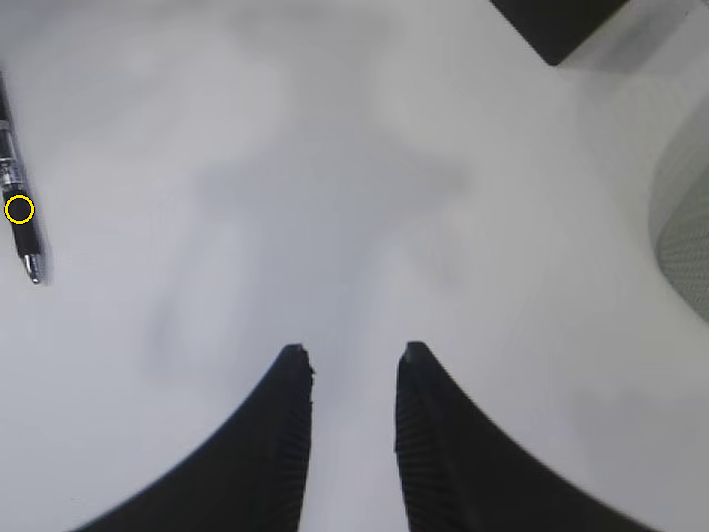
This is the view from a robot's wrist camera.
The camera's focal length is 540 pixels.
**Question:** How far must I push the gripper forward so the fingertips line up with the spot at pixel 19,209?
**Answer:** 196mm

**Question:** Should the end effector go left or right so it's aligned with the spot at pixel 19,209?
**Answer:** left

